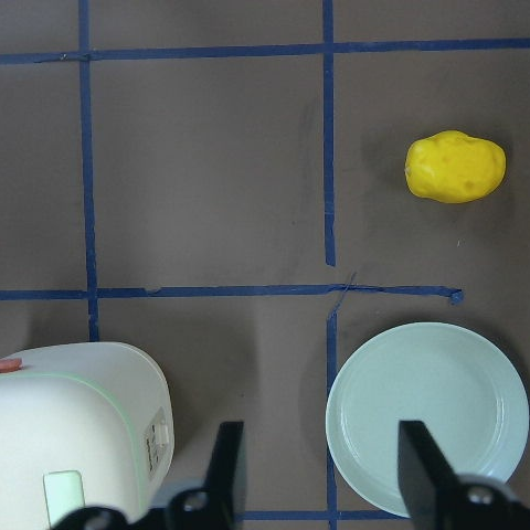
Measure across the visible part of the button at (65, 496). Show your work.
Actual size ≈ 2.6 cm
Edges: (45, 500), (83, 494)
Size in the image = √((83 − 45)² + (500 − 494)²) = 38 px
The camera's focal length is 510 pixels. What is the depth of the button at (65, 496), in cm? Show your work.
Distance from the camera = focal length × actual size ÷ size in the image = 510 × 2.6 ÷ 38 = 34.9 cm
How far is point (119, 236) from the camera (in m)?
0.53
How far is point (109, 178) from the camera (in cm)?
52.2
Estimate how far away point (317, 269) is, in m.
0.53
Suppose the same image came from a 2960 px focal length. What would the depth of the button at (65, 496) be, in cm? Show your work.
Distance from the camera = focal length × actual size ÷ size in the image = 2960 × 2.6 ÷ 38 = 202.5 cm
